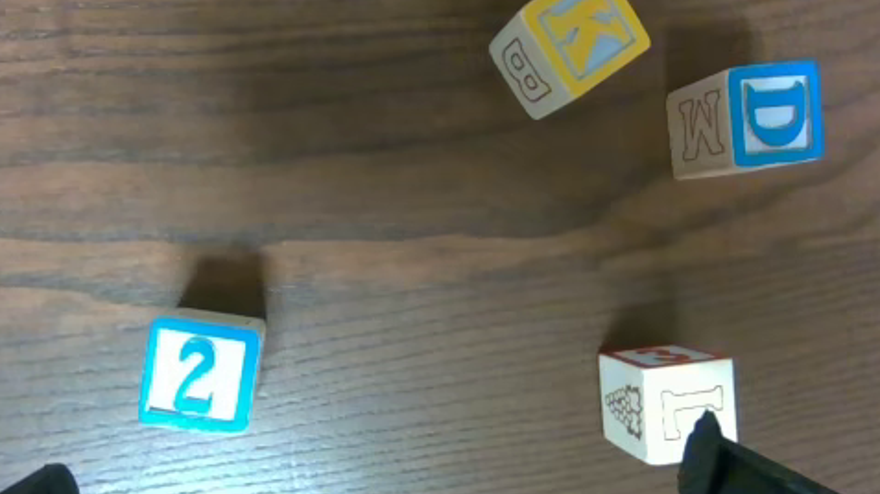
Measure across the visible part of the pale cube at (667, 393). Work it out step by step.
Actual size ≈ 3.6 cm
Edges: (665, 347), (671, 463)
Size in the image = √((671 − 665)² + (463 − 347)²) = 116 px
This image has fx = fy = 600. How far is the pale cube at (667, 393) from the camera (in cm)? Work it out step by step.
Depth = focal length × actual size ÷ size in the image = 600 × 3.6 ÷ 116 = 18.6 cm
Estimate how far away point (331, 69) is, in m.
0.19
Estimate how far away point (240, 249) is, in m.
0.19
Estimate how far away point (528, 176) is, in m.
0.20
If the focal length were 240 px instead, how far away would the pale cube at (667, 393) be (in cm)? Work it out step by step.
Depth = focal length × actual size ÷ size in the image = 240 × 3.6 ÷ 116 = 7.4 cm
